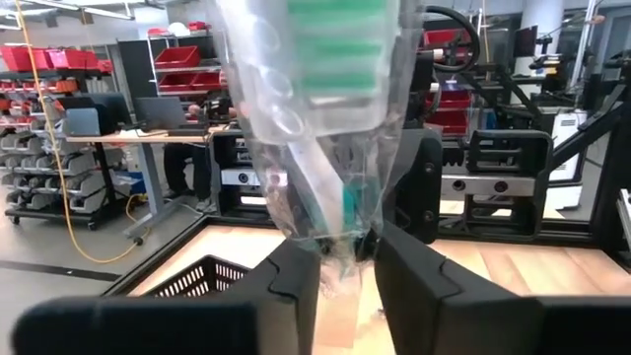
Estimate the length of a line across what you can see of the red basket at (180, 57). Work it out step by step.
Actual size ≈ 60.6 cm
Edges: (155, 58), (199, 56)
Size in pixels = √((199 - 155)² + (58 - 56)²) = 44 px
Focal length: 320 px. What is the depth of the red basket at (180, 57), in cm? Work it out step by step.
Depth = focal length · actual size / size in pixels = 320 · 60.6 / 44 = 440.7 cm
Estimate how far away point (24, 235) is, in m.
2.533
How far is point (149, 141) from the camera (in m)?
2.074
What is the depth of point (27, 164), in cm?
248.7
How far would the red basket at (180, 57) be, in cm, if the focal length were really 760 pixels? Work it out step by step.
Depth = focal length · actual size / size in pixels = 760 · 60.6 / 44 = 1046.7 cm
